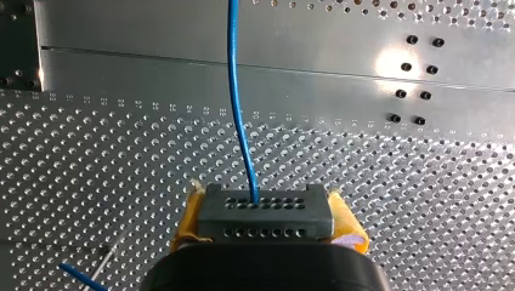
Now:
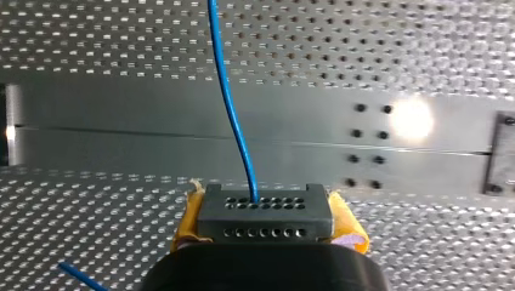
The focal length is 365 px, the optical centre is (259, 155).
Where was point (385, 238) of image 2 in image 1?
[423, 173]
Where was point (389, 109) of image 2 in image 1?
[439, 42]
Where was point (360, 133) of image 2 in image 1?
[409, 67]
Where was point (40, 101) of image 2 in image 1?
[69, 21]
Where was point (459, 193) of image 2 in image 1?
[498, 131]
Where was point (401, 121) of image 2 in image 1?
[451, 56]
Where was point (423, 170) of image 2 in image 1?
[466, 107]
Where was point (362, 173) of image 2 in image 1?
[406, 109]
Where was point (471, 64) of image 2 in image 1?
out of view
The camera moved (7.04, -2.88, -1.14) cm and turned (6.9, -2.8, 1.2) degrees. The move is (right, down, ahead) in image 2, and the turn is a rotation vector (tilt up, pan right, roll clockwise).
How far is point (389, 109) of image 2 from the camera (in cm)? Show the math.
Match in image 1: (439, 42)
Lens distortion: small
With the camera's turn undone = (439, 42) rotated by (-6.9, 2.8, -1.2) degrees = (454, 83)
Disparity in x = 454 - 389 = 65 px
Pixels from centre = 454 - 259 = 195 px
Depth = (focal length × move right - pixels from centre × move ahead) / disparity = (365 × 7.04 - 195 × (-1.14)) / 65 = (2569.6 - (-222.3)) / 65 = 2791.9 / 65 = 43.0 cm
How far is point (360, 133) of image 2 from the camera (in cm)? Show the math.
Match in image 1: (409, 67)
Lens distortion: small
With the camera's turn undone = (409, 67) rotated by (-6.9, 2.8, -1.2) degrees = (425, 108)
Disparity in x = 425 - 360 = 65 px
Pixels from centre = 425 - 259 = 166 px
Depth = (focal length × move right - pixels from centre × move ahead) / disparity = (365 × 7.04 - 166 × (-1.14)) / 65 = (2569.6 - (-189.24)) / 65 = 2758.84 / 65 = 42.4 cm
